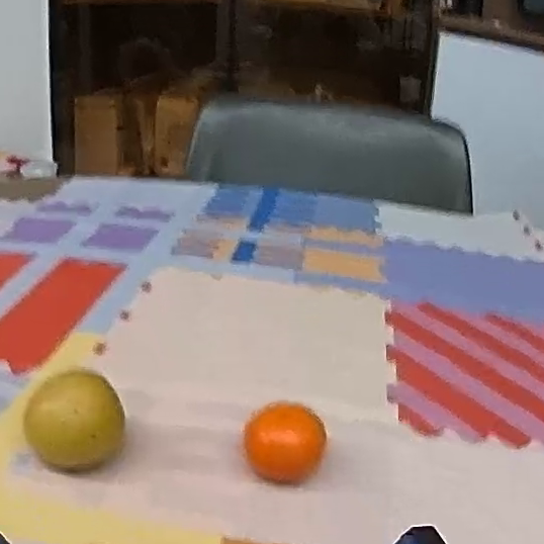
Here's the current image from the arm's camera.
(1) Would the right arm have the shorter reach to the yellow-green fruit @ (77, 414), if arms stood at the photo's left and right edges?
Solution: No
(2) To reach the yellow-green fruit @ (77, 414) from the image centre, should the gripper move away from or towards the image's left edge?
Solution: Towards
